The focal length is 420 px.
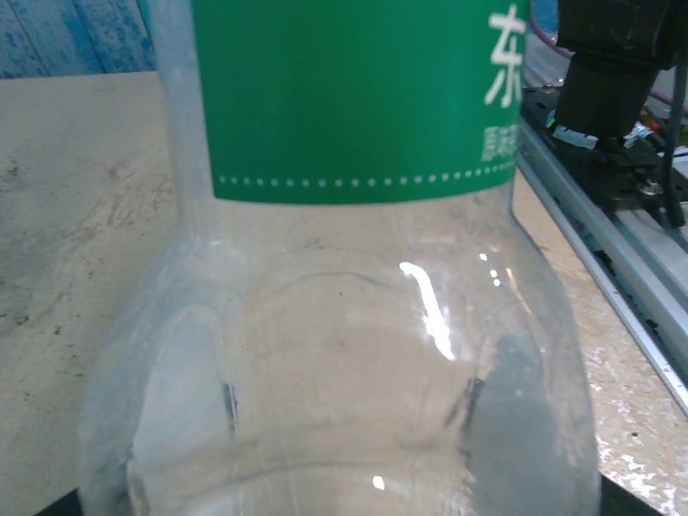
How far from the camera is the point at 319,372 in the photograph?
0.648 ft

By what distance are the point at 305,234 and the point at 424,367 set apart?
0.11 m

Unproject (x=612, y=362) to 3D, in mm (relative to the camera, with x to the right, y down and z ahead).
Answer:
(131, 51, 204)

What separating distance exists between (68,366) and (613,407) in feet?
0.87

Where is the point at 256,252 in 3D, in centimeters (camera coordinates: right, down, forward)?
(-5.5, -0.4, 26.0)

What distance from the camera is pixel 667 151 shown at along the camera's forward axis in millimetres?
291

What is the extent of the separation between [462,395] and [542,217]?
0.514 ft

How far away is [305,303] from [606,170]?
9.87 inches

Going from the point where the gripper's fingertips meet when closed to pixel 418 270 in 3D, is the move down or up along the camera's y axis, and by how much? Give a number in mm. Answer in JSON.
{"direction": "up", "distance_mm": 26}

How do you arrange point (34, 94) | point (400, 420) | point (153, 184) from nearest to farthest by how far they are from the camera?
point (400, 420) → point (153, 184) → point (34, 94)

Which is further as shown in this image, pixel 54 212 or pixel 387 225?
pixel 54 212

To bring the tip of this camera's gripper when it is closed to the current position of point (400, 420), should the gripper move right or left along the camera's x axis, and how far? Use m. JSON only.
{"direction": "right", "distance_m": 0.023}

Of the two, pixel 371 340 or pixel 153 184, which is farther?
pixel 153 184

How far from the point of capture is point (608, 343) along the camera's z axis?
8.38 inches

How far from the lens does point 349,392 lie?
0.19 meters

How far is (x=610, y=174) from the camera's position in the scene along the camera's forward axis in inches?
12.13

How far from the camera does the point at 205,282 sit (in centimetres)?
24.7

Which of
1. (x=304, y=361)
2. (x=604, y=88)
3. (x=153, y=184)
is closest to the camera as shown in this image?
(x=304, y=361)

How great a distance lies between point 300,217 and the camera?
268mm

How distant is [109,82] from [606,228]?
55.9 cm

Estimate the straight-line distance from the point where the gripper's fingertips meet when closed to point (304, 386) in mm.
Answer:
101

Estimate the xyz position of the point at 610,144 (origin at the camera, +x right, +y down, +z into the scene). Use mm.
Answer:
(207, -89, 325)

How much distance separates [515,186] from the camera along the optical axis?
31.8 cm

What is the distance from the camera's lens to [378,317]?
0.740ft

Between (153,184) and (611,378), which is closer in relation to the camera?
(611,378)

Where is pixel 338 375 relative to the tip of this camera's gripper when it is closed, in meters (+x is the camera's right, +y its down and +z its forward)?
(-0.004, 0.022, 0.101)

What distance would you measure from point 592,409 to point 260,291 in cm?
17.6
